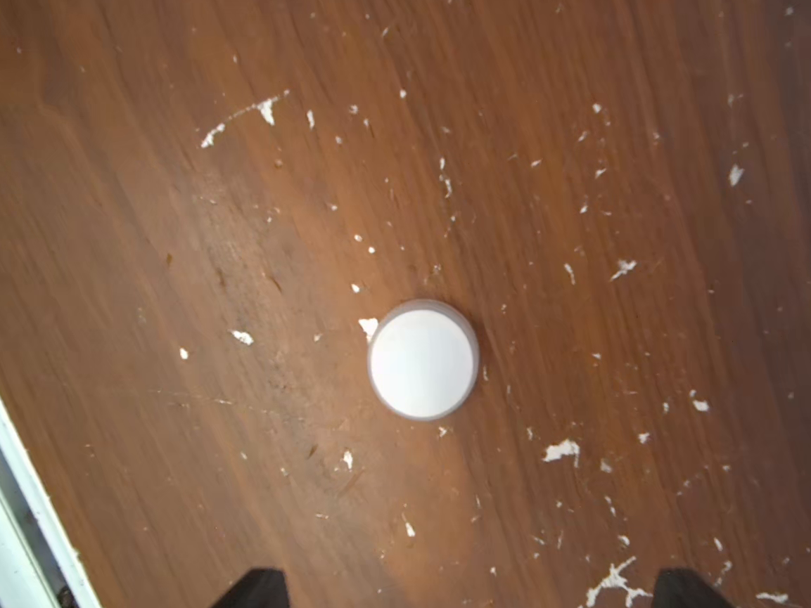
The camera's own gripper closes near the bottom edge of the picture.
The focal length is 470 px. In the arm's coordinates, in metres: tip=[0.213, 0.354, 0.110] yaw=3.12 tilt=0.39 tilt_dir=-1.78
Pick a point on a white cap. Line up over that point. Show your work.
White cap: pixel (425, 348)
Spot straight below the gripper: (434, 441)
Error right in the picture ≈ -0.004 m
Error up in the picture ≈ 0.036 m
Picture right, in the arm's axes = (cos(yaw), sin(yaw)) = (cos(3.12), sin(3.12)) = (-1.000, 0.022)
Picture up, in the arm's axes = (-sin(yaw), cos(yaw)) = (-0.022, -1.000)
Move = error right × picture right + error up × picture up = -0.004 × (-1.000, 0.022) + 0.036 × (-0.022, -1.000) = (0.003, -0.036) m
Target = tip + move = (0.213, 0.354) + (0.003, -0.036) = (0.216, 0.318) m
Length of the move = √(0.003² + (-0.036)²) = 0.036 m
Lined up already (within 0.02 m)? 0.036 ≥ 0.02, so no
